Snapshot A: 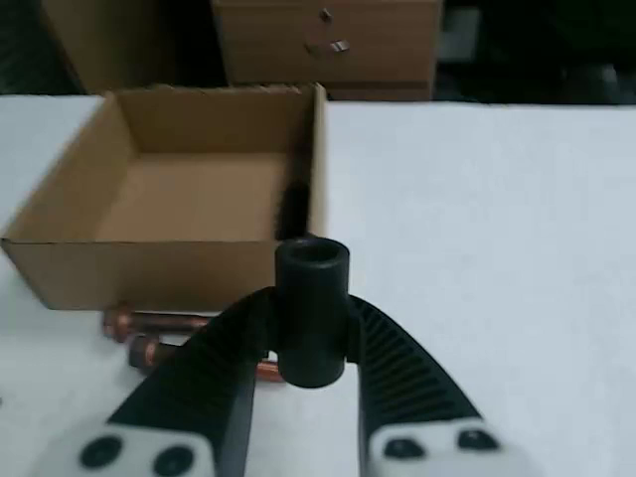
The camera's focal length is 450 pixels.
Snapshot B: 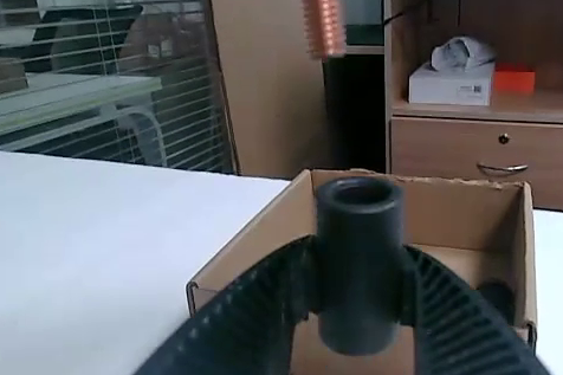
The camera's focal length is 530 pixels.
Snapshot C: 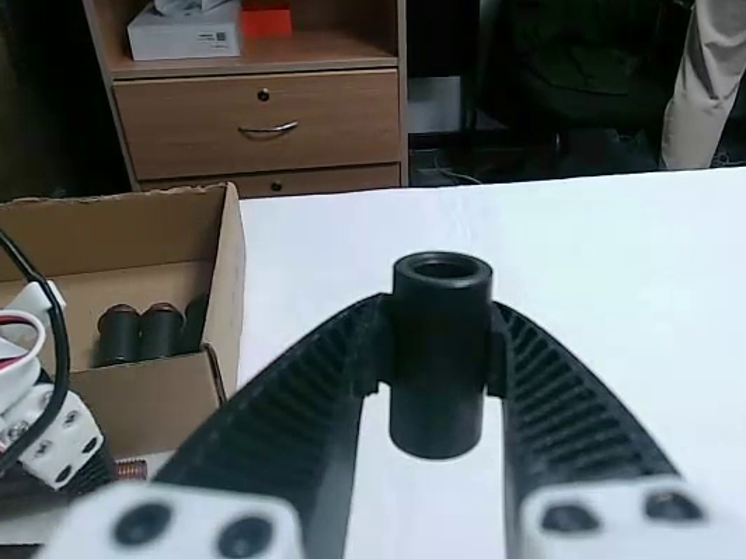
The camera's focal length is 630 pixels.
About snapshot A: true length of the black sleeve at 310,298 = 1.6 inches.
